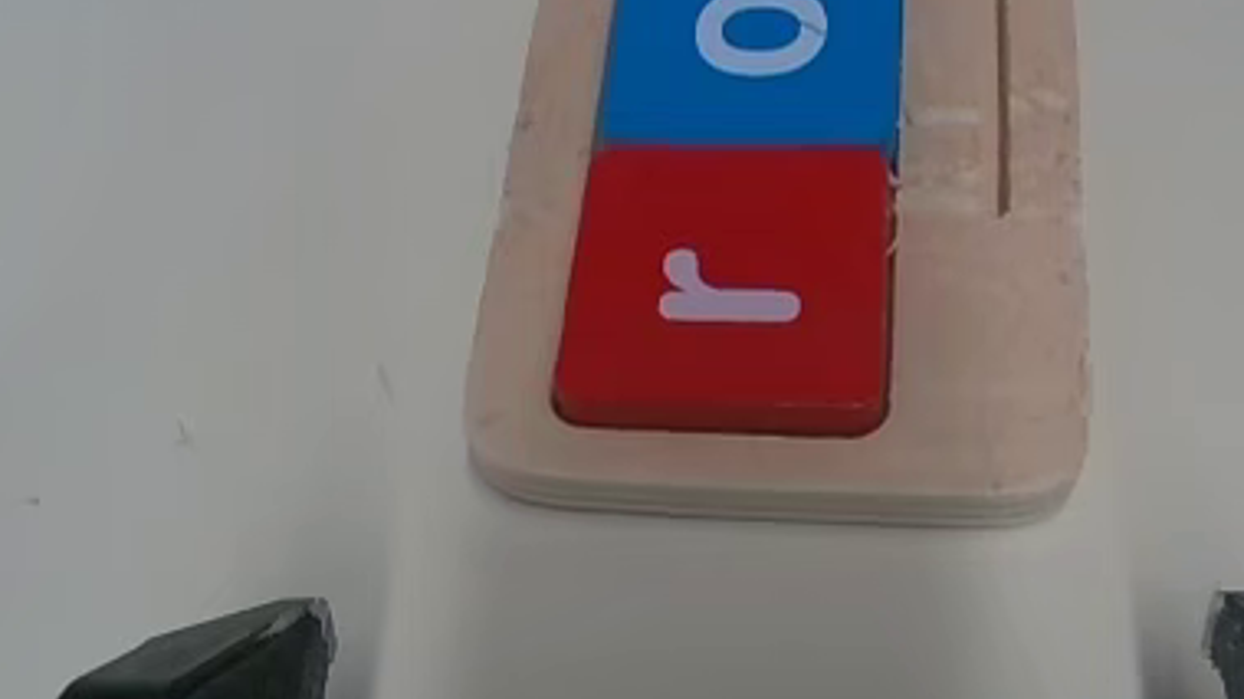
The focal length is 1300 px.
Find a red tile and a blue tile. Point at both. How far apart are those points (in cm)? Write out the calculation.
Red tile: at (730, 270), depth ≈ 12.7 cm
Blue tile: at (795, 11), depth ≈ 14.0 cm
Offset in the image plane ≈ 3.2 cm
Depth offset = 14.0 − 12.7 = 1.3 cm
Straight-line distance = √(offset in the image plane² + depth offset²) = √(3.2² + 1.3²) = 3.5 cm
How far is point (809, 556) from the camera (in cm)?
12.3
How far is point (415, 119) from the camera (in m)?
0.153
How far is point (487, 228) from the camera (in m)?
0.145
